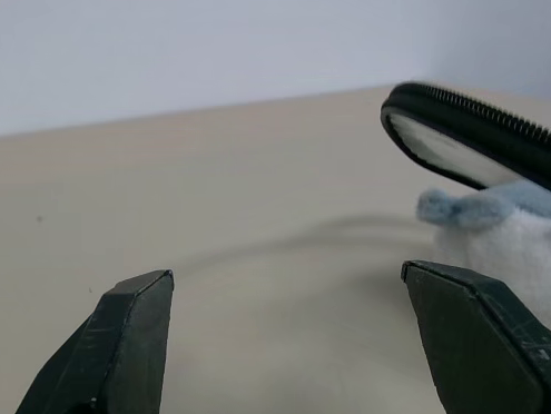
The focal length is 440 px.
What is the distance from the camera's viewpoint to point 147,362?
0.253 feet

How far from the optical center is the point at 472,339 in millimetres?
77

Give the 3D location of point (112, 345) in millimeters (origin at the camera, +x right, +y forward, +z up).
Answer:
(-25, 65, -21)

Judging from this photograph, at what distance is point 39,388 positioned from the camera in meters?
0.06

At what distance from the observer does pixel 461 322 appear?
0.08 meters

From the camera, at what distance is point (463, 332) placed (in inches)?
3.15

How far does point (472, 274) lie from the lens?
0.292 ft

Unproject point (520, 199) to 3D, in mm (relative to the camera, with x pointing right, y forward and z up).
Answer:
(88, 163, 2)

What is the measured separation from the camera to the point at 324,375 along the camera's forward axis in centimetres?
17.6

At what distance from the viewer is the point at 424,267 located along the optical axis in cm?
10.1

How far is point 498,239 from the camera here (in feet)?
0.54
